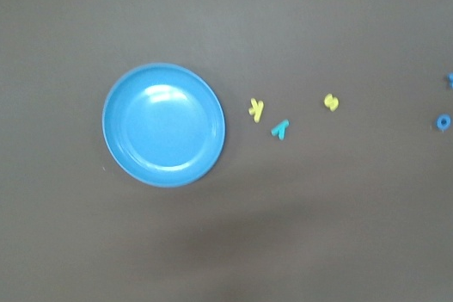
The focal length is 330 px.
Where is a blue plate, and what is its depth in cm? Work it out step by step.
Location: (162, 114)
Edge pixels: (163, 64), (163, 186)
Size in the image = 186 - 64 = 122 px
True size: about 20.0 cm
Depth = focal length * true size / size in the image = 330 * 20.0 / 122 = 54.1 cm
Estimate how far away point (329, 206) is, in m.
0.626
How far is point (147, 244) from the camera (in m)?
0.623
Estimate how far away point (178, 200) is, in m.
0.604
